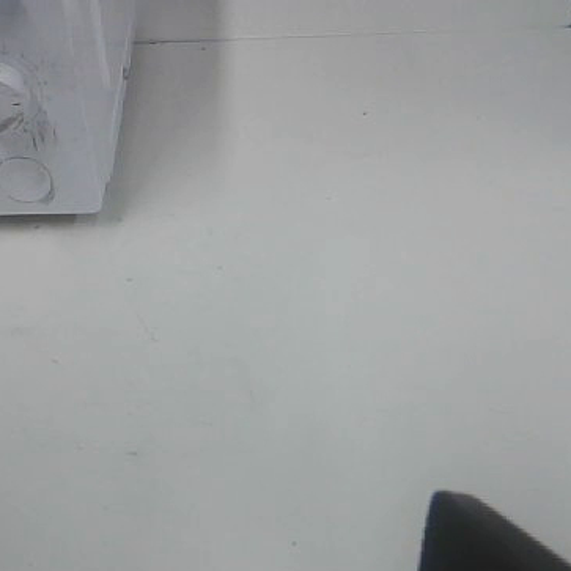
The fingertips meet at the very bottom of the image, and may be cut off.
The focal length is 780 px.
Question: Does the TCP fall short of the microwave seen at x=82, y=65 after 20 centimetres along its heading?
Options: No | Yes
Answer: Yes

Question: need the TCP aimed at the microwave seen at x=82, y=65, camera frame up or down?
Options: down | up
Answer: up

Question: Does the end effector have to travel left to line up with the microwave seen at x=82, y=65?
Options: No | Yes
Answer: Yes

